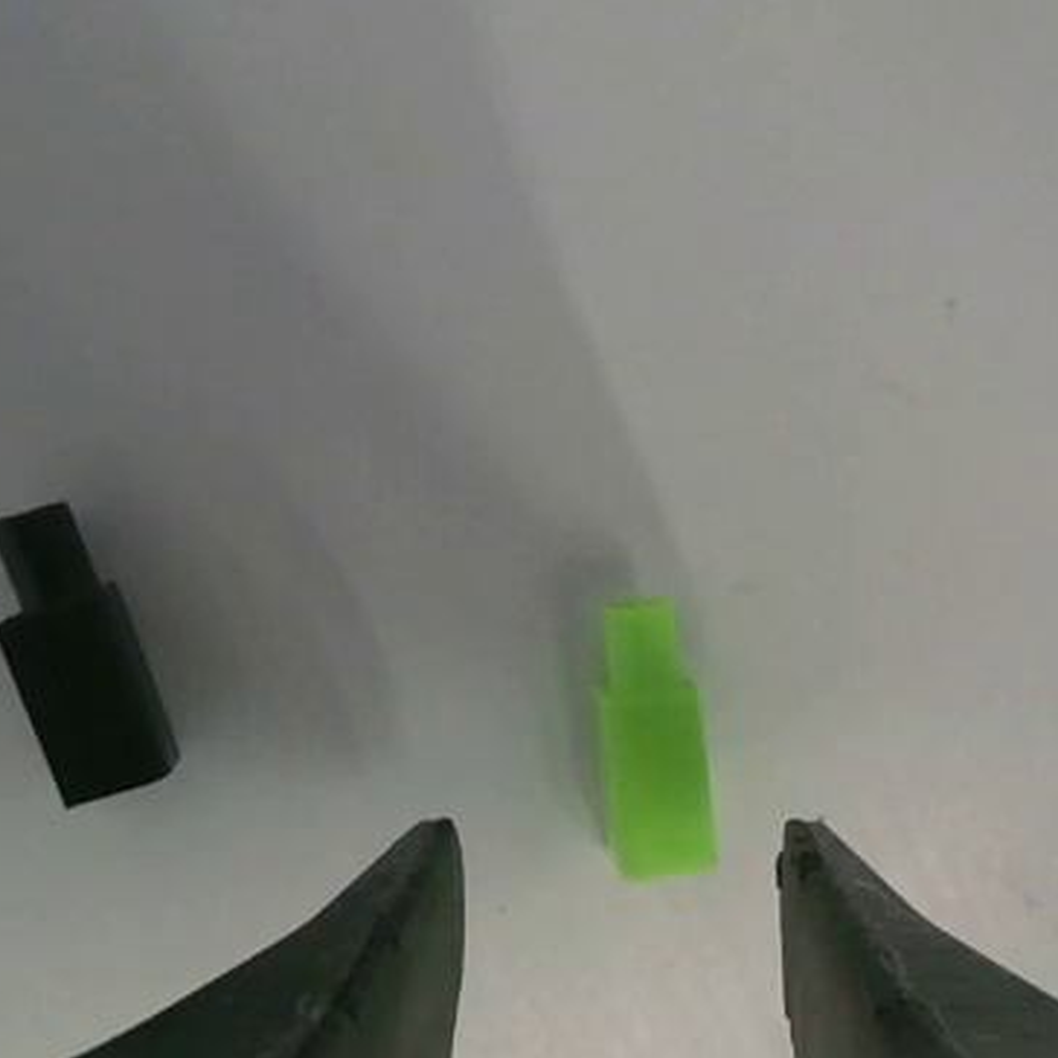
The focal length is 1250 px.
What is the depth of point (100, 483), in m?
0.14
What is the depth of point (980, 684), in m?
0.17
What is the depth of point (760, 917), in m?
0.17
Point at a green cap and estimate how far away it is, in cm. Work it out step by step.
Position in the image: (658, 777)
Endpoints: (636, 599), (667, 874)
Apparent size = √((667 - 636)² + (874 - 599)²) = 277 px
Actual size ≈ 3.4 cm
Depth = focal length × actual size / apparent size = 1250 × 3.4 / 277 = 15.3 cm
